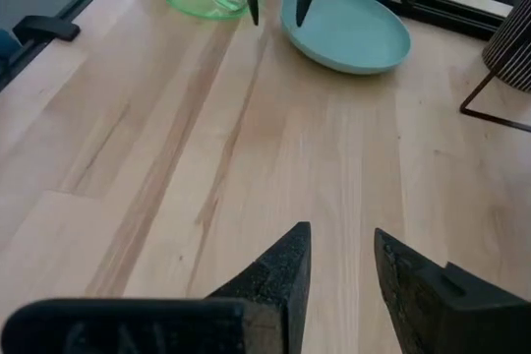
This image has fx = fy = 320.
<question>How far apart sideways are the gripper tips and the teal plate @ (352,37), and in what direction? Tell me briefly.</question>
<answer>Looks like 5.3 centimeters to the right.</answer>
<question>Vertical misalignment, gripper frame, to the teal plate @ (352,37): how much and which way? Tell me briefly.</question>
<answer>Around 8.5 centimeters up, I think.</answer>
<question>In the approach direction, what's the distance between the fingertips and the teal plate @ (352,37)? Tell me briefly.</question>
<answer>42.0 centimeters more.</answer>
